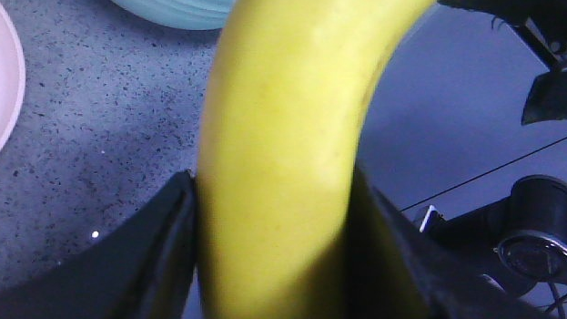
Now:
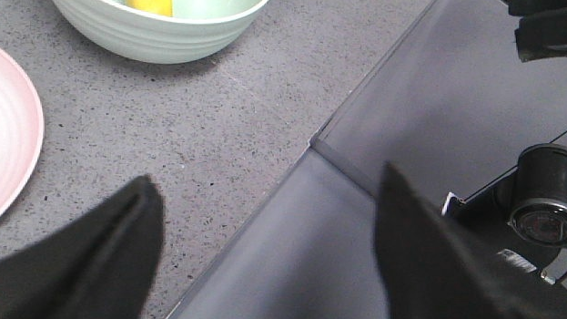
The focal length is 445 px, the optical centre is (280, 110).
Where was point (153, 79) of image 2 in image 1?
[154, 44]
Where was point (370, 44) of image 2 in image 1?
hidden
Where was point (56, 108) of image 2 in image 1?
[38, 63]
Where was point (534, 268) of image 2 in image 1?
[504, 293]
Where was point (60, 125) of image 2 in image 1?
[41, 84]
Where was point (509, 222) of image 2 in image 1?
[495, 249]
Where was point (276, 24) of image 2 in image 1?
hidden
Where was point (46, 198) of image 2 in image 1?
[17, 173]
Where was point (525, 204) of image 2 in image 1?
[517, 234]
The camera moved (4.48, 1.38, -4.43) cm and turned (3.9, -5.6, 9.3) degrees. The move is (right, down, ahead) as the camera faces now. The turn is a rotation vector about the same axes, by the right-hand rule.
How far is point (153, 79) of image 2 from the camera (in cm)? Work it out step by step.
Match in image 1: (154, 44)
Lens distortion: small
Without the rotation = (154, 44) rotated by (-3.9, 5.6, -9.3) degrees = (194, 93)
Parallax in x = 194 − 153 = 41 px
Pixels from centre = 194 − 280 = -86 px
Depth = (focal length × move right − pixels from centre × move ahead) ÷ parallax = (445 × 4.48 − (-86) × (-4.43)) ÷ 41 = (1993.6 − 380.98) ÷ 41 = 1612.62 ÷ 41 = 39.3 cm
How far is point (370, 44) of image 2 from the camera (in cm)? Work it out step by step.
Match in image 1: hidden, so can't triangulate
Depth ≈ 54.3 cm
